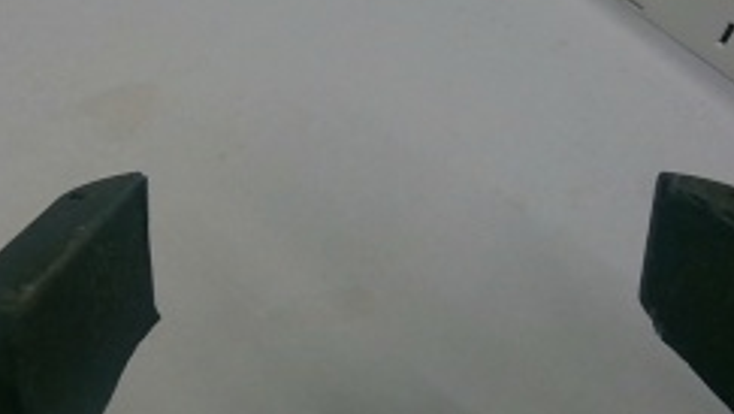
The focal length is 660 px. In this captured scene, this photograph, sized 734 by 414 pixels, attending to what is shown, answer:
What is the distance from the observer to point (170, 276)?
15.3 cm

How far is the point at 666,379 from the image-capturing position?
0.470 feet

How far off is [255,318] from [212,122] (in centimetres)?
6.1

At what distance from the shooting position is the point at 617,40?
0.20 meters

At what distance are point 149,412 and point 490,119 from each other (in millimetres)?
114

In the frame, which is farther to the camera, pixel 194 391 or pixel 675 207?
pixel 194 391

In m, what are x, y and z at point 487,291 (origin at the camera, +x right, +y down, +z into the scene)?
(0.028, 0.019, 0.154)

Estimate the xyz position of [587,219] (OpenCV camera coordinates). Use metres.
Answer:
(0.054, 0.003, 0.166)

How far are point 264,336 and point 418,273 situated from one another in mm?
38

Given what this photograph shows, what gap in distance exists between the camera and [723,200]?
0.09 metres

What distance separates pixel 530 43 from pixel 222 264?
4.56 inches

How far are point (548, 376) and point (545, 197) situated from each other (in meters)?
0.05

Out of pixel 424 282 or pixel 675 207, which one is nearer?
pixel 675 207

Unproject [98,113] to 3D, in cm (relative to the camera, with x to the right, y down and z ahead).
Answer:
(-7.6, -2.6, 18.1)

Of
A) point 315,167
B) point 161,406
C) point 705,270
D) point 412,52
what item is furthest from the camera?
point 412,52

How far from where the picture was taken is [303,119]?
18.2 centimetres

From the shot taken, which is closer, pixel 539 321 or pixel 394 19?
pixel 539 321

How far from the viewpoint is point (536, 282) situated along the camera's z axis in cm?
15.5

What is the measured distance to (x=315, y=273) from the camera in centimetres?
15.5

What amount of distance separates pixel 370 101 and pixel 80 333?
0.412 feet

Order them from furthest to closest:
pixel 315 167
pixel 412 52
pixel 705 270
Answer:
1. pixel 412 52
2. pixel 315 167
3. pixel 705 270

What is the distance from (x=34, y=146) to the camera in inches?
6.83

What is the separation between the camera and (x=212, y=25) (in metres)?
0.20
